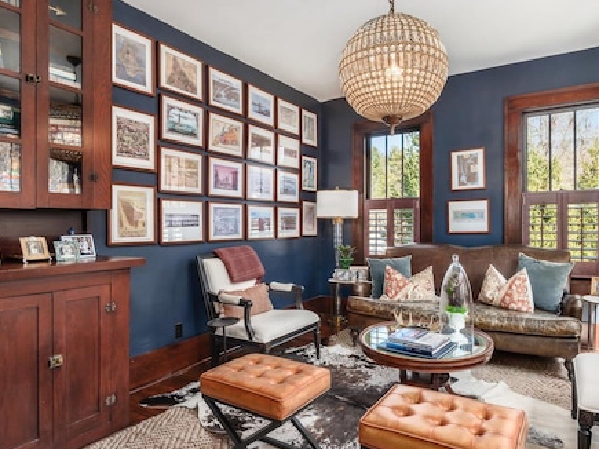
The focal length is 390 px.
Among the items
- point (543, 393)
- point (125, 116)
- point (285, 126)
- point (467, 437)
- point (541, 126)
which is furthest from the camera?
point (285, 126)

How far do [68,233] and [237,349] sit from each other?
1.78 m

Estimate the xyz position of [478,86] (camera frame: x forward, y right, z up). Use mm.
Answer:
(4311, 2070, 1592)

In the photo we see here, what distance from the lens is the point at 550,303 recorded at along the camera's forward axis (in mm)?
3353

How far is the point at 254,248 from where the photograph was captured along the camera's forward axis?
439cm

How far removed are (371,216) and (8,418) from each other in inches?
161

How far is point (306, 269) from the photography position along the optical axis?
5.19 meters

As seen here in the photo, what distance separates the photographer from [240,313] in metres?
3.28

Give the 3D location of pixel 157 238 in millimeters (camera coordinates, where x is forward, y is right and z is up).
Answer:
(3408, -1182, -124)

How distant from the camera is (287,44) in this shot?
3810 mm

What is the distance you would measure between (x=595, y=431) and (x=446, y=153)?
3.15 m

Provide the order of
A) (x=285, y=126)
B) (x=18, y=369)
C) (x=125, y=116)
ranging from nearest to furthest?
(x=18, y=369) → (x=125, y=116) → (x=285, y=126)

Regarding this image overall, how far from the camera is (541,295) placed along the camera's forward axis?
341 centimetres

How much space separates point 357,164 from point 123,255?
123 inches

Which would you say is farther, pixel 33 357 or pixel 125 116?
pixel 125 116

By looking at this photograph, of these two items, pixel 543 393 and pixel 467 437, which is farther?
pixel 543 393

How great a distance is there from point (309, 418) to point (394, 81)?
2.12 metres

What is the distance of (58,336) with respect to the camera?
7.07 feet

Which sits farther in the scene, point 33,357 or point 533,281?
point 533,281

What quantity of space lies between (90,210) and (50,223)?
243 mm

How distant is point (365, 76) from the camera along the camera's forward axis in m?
2.19

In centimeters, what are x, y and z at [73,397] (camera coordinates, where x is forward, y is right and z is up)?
(222, -121, -94)

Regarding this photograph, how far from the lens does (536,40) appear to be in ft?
11.7
